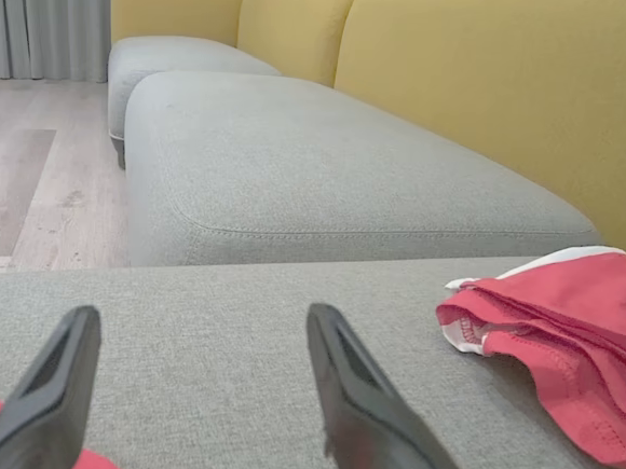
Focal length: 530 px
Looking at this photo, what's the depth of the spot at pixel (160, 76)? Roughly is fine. roughly 135 cm
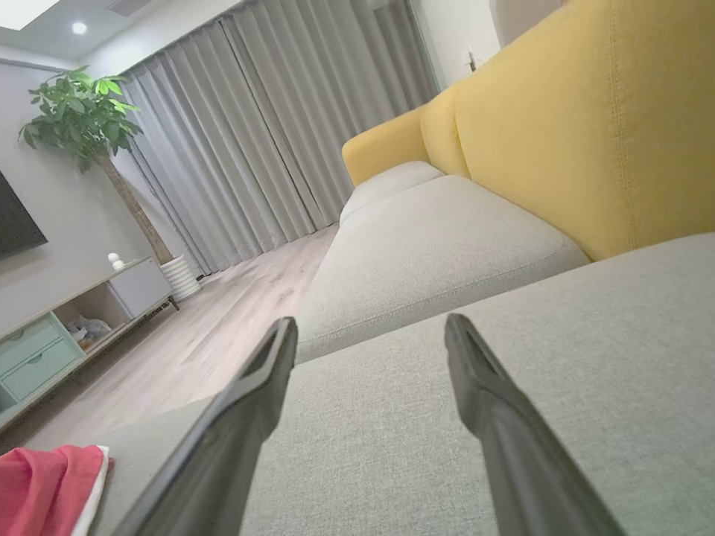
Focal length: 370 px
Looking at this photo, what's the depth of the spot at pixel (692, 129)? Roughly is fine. roughly 46 cm
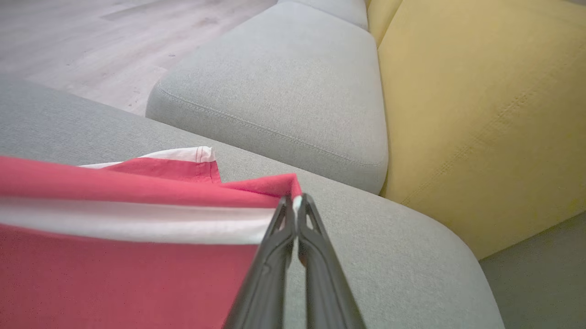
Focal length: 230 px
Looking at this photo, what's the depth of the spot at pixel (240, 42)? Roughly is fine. roughly 62 cm
